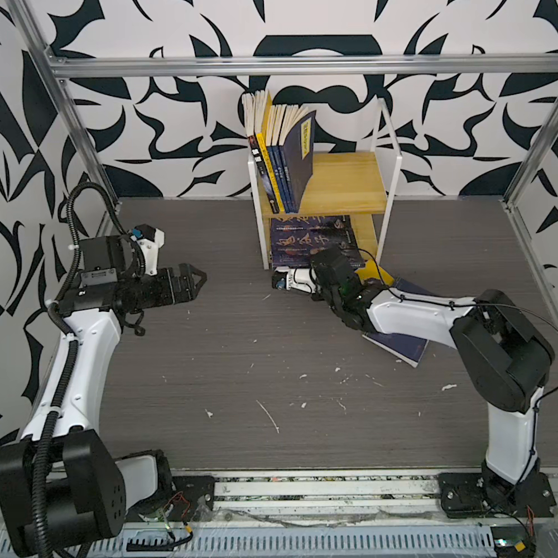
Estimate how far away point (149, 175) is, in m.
1.221
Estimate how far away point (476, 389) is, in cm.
55.6
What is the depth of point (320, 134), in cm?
112.3
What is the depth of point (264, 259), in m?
1.039
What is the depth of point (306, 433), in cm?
83.5
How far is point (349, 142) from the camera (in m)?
1.146
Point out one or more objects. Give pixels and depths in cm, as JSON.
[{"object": "blue book", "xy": [282, 128], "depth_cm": 82.2}, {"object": "large yellow book", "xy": [261, 136], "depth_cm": 77.8}, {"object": "black standing book on shelf", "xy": [251, 121], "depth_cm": 79.2}]
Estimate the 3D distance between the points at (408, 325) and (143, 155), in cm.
87.7
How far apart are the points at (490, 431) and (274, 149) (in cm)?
58.4
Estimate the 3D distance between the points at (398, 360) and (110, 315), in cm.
61.8
